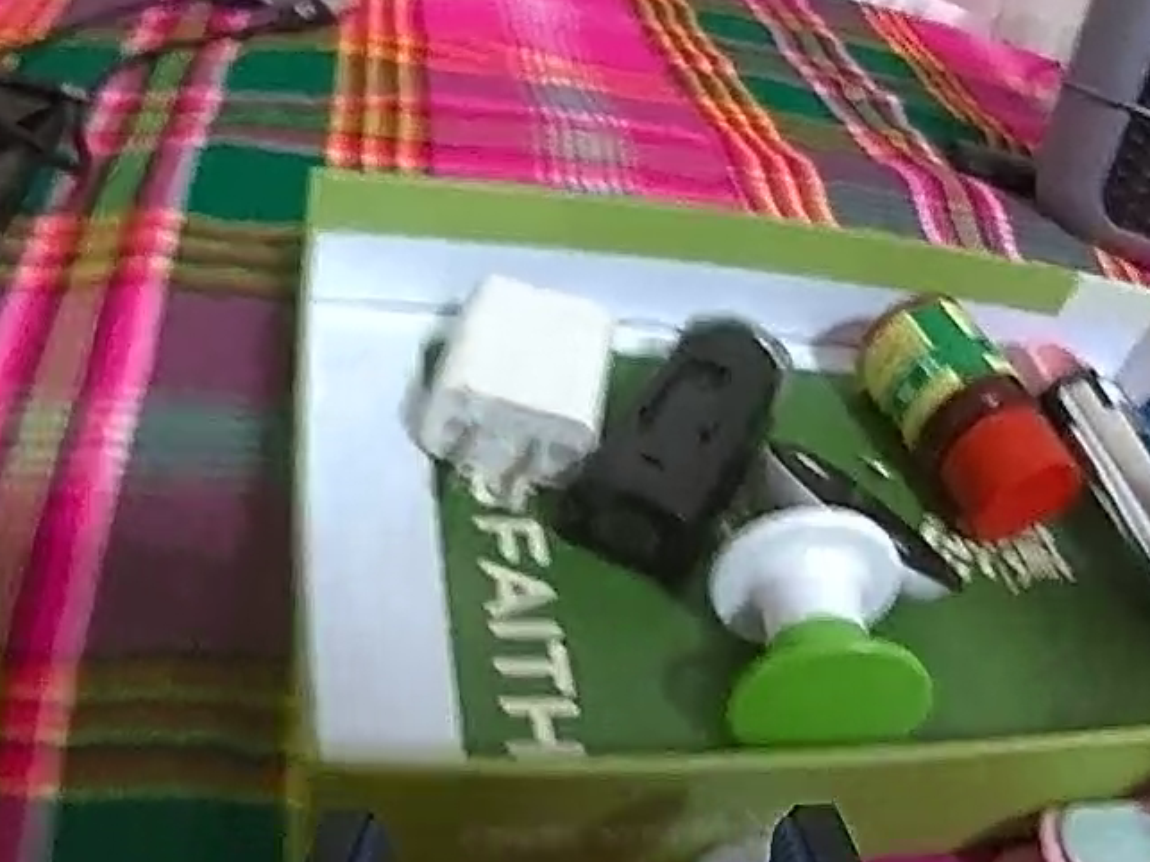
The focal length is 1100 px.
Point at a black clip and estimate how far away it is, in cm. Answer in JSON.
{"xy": [675, 462], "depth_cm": 20.1}
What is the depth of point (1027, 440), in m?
0.221
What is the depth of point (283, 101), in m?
0.312
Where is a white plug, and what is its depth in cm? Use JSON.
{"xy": [510, 387], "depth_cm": 20.7}
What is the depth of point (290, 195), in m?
0.272
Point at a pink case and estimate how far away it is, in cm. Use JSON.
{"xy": [1111, 855], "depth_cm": 16.2}
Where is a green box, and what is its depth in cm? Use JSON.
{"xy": [752, 784], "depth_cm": 14.7}
